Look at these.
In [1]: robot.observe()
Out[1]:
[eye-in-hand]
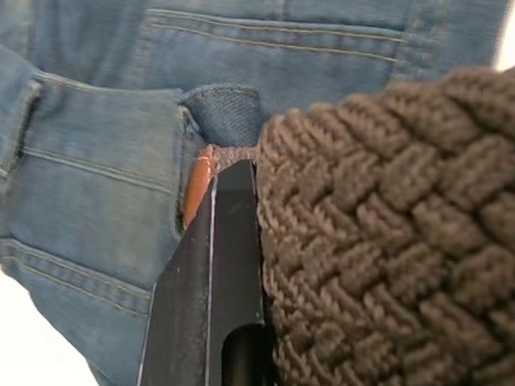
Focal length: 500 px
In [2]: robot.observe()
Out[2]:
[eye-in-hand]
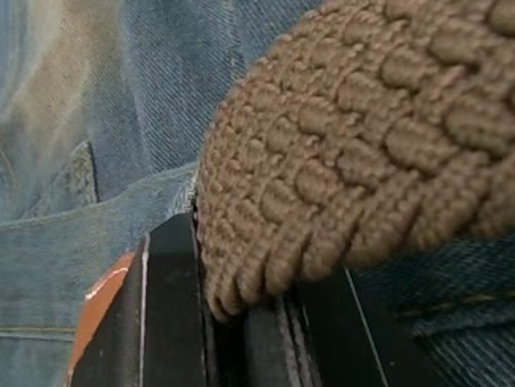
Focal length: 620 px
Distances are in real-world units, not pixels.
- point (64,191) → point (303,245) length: 17.2 centimetres
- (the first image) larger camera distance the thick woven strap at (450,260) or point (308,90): point (308,90)
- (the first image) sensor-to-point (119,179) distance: 23.5 centimetres
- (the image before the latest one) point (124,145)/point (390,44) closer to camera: point (390,44)
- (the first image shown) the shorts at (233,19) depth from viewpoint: 21.8 centimetres
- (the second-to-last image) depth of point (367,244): 6.1 centimetres
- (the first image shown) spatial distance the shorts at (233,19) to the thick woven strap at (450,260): 18.4 centimetres
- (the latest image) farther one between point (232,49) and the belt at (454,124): point (232,49)
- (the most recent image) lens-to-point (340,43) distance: 6.5 centimetres
